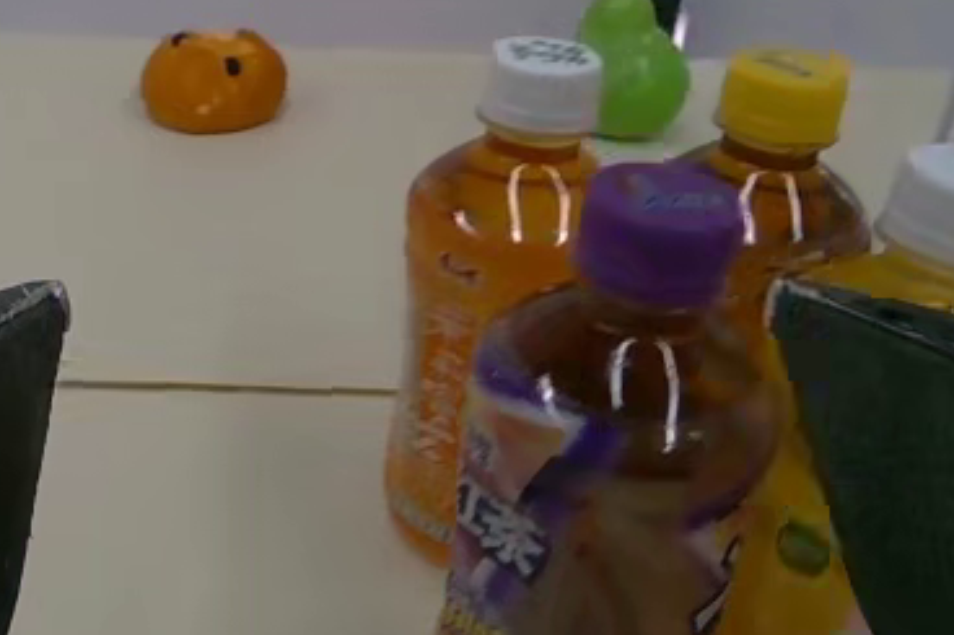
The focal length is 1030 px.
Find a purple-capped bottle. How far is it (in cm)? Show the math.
Position in the image: (607, 501)
Endpoints: (464, 438), (737, 527)
Size in the image = sqrt((737 - 464)^2 + (527 - 438)^2) = 287 px
True size ≈ 5.4 cm
Depth = focal length * true size / size in the image = 1030 * 5.4 / 287 = 19.4 cm
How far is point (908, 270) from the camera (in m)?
0.205
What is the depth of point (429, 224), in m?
0.260
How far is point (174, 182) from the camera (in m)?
0.524
